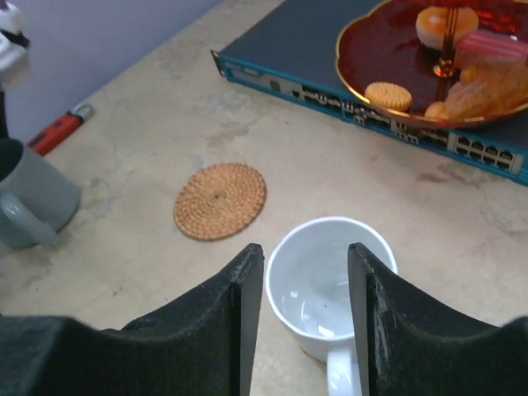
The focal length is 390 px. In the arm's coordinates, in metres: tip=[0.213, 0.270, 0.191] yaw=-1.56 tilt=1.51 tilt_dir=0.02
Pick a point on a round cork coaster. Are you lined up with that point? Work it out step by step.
Round cork coaster: pixel (220, 201)
Spot straight below the gripper: (333, 334)
Gap right in the picture ≈ -0.130 m
Gap up in the picture ≈ 0.181 m
Picture right, in the arm's axes = (cos(yaw), sin(yaw)) = (cos(-1.56), sin(-1.56)) = (0.011, -1.000)
Picture up, in the arm's axes = (-sin(yaw), cos(yaw)) = (1.000, 0.011)
Move = gap right * picture right + gap up * picture up = -0.130 * (0.011, -1.000) + 0.181 * (1.000, 0.011) = (0.180, 0.132) m
Target = tip + move = (0.213, 0.270) + (0.180, 0.132) = (0.393, 0.402) m
Distance to move = sqrt(0.180^2 + 0.132^2) = 0.223 m
Lined up (within 0.02 m)? 0.223 >= 0.02, so no
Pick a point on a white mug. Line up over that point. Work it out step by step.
White mug: pixel (308, 262)
Spot straight below the gripper: (333, 334)
Gap right in the picture ≈ -0.020 m
Gap up in the picture ≈ 0.064 m
Picture right, in the arm's axes = (cos(yaw), sin(yaw)) = (cos(-1.56), sin(-1.56)) = (0.011, -1.000)
Picture up, in the arm's axes = (-sin(yaw), cos(yaw)) = (1.000, 0.011)
Move = gap right * picture right + gap up * picture up = -0.020 * (0.011, -1.000) + 0.064 * (1.000, 0.011) = (0.064, 0.021) m
Target = tip + move = (0.213, 0.270) + (0.064, 0.021) = (0.277, 0.291) m
Distance to move = sqrt(0.064^2 + 0.021^2) = 0.067 m
Already lined up (within 0.02 m)? 0.067 >= 0.02, so no
